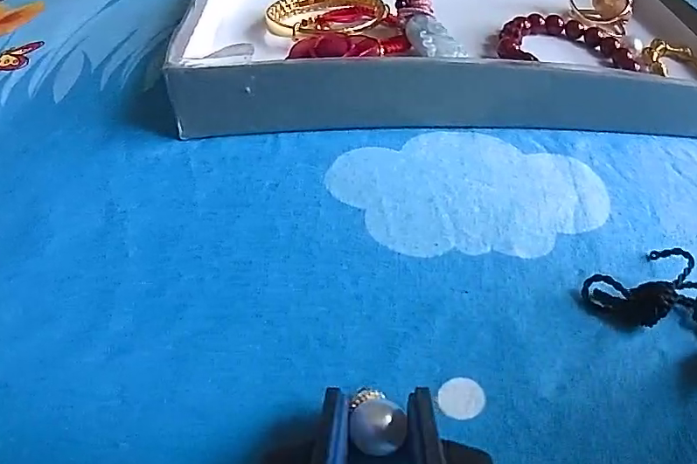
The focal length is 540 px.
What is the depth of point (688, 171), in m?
0.20
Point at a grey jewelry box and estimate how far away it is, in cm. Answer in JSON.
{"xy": [468, 107], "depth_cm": 20.1}
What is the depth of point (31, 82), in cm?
23.0
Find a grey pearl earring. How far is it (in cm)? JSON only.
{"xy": [377, 428], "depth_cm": 12.0}
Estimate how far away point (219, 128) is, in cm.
19.6
